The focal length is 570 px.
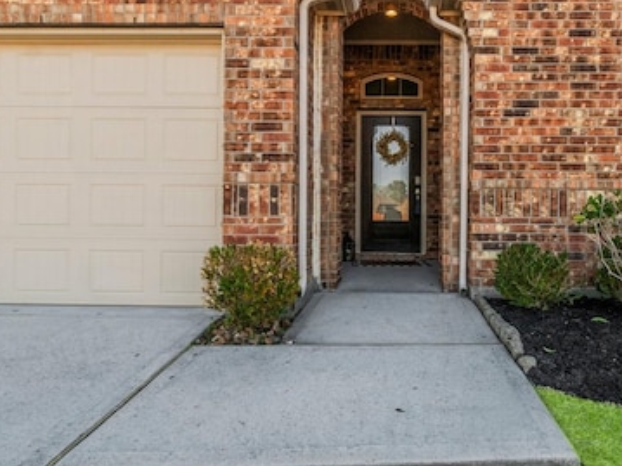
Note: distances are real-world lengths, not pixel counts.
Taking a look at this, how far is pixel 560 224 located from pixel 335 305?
93.0 inches

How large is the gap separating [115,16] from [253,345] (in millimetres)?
3212

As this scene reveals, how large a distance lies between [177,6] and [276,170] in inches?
66.8

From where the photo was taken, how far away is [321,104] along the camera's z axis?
6497 mm

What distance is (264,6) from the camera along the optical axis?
16.8ft

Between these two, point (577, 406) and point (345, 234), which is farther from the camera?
point (345, 234)

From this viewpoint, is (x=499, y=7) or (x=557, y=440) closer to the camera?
(x=557, y=440)

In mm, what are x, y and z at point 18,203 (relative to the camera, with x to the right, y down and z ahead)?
(-2673, -281, 5734)

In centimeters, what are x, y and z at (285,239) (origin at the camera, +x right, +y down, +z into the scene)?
(-21, 6, 518)

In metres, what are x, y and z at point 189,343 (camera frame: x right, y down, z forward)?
(-0.86, 0.81, 4.37)

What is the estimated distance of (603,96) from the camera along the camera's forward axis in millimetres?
5227

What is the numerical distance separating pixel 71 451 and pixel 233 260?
218 centimetres

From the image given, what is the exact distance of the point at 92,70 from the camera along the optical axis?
5602mm

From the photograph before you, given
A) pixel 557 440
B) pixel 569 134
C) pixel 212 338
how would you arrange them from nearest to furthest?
pixel 557 440 < pixel 212 338 < pixel 569 134

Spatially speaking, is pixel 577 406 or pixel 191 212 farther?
pixel 191 212

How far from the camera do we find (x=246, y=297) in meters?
4.42

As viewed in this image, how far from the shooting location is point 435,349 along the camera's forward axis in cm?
398

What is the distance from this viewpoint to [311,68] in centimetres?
614

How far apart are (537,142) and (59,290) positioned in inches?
188

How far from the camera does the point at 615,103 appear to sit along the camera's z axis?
521cm

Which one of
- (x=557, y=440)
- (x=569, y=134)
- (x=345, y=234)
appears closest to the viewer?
(x=557, y=440)

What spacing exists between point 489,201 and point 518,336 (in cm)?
189

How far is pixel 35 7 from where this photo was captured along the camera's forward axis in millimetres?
5420
